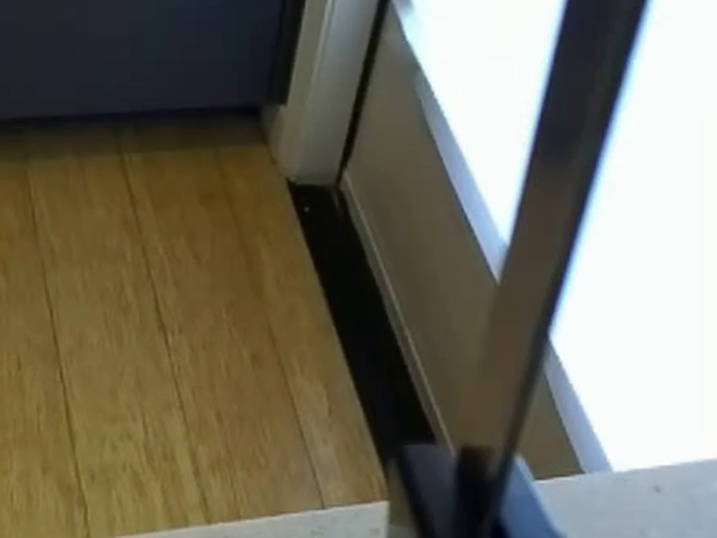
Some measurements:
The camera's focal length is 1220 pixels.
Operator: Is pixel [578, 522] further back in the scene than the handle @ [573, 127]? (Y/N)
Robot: Y
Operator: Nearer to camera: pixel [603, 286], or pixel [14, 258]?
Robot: pixel [603, 286]
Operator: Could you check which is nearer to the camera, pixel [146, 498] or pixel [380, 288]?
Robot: pixel [146, 498]
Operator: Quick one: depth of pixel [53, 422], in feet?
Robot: 4.6 ft
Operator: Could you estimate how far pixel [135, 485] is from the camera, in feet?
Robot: 4.5 ft
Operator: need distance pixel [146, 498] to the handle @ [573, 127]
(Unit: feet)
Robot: 4.2 ft
